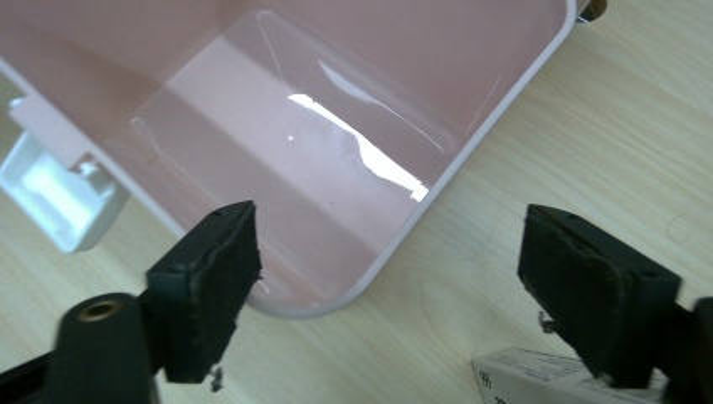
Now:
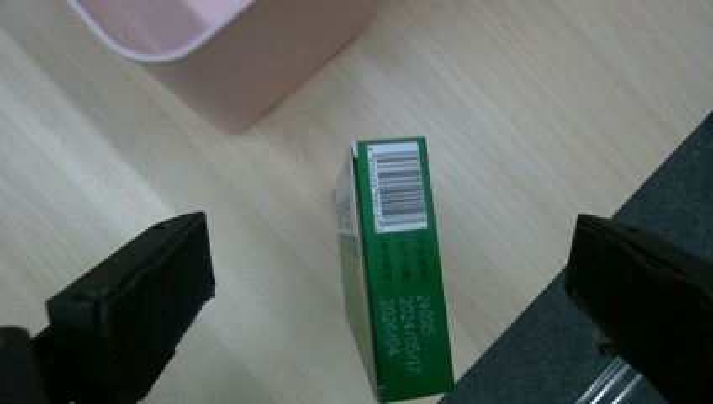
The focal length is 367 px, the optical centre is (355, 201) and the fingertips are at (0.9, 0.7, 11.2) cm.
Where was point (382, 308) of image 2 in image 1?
out of view
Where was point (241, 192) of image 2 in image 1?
[357, 383]
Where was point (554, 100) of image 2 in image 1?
[711, 202]
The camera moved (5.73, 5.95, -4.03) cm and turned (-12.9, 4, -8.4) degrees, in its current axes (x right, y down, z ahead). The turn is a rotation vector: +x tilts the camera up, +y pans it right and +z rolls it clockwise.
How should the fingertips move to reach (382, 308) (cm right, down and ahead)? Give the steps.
Match in image 1: out of view, so can't triangulate
Depth by eye ≈ 12.6 cm
Right of the camera = (x - centre x) * depth / focal length = (382 - 355) * 12.6 / 367 = 0.9 cm
Down from the camera = (y - centre y) * depth / focal length = (308 - 201) * 12.6 / 367 = 3.7 cm
Offset = (right, down, depth) - fingertips = (0.9, 3.7, 12.6) - (0.9, 0.7, 11.2) = (0.0, 3.0, 1.4) cm
Between the fingers? no
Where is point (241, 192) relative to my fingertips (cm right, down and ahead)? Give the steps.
Match in image 1: (357, 383)
Lens distortion: small
Corrected for the turn = (357, 383) rotated by (12.9, -4, 8.4) degrees = (313, 286)
Shift in y = 286 - 192 = 94 px
Pixels from centre = 286 - 201 = 85 px
Depth = (focal length * move down - pixels from centre * move ahead) / shift = (367 * 5.95 - 85 * (-4.03)) / 94 = (2183.65 - (-342.55)) / 94 = 2526.2 / 94 = 26.9 cm
Right of the camera = (x - centre x) * depth / focal length = (241 - 355) * 26.9 / 367 = -8.4 cm
Down from the camera = (y - centre y) * depth / focal length = (192 - 201) * 26.9 / 367 = -0.7 cm
Offset = (right, down, depth) - fingertips = (-8.4, -0.7, 26.9) - (0.9, 0.7, 11.2) = (-9.3, -1.4, 15.7) cm
Between the fingers? no
